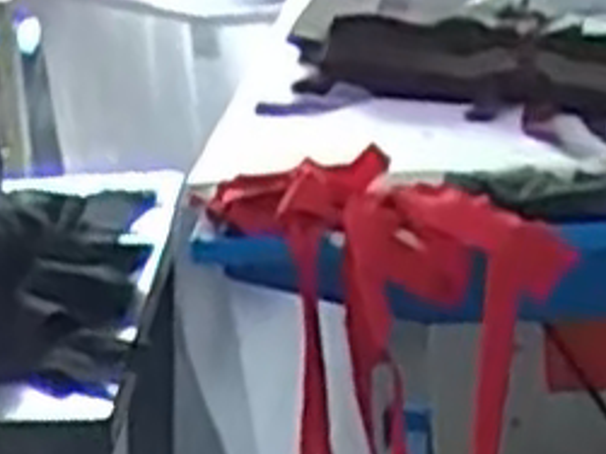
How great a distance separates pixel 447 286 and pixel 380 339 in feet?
0.222

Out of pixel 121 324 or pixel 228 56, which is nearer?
pixel 121 324

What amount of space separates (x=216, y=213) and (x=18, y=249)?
16.0 centimetres

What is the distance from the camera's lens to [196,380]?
1.300 metres

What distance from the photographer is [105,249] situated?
1.168 meters

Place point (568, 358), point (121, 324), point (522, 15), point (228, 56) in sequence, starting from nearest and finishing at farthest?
point (121, 324) → point (522, 15) → point (568, 358) → point (228, 56)

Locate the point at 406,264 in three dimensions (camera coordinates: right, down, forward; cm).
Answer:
(7.7, 2.8, 111.4)

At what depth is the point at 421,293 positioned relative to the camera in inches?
44.97

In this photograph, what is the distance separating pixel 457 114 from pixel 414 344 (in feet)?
1.073

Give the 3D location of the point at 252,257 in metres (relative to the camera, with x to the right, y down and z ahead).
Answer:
(-0.039, 0.023, 1.149)

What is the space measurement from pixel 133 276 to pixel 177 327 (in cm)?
14.7

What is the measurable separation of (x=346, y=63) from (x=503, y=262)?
1.919ft

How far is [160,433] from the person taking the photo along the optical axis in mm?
1362

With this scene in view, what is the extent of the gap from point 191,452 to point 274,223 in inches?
12.21

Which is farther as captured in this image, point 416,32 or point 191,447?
point 416,32

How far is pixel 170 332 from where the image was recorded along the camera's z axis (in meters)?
1.309

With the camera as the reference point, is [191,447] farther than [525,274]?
Yes

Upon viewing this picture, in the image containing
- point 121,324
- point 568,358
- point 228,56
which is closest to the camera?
point 121,324

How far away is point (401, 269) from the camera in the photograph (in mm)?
1124

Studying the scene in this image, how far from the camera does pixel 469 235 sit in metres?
1.091

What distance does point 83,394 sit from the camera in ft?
3.181

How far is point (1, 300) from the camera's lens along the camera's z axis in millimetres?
1071

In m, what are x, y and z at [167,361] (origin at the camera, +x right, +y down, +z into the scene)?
(-0.122, 0.121, 1.332)
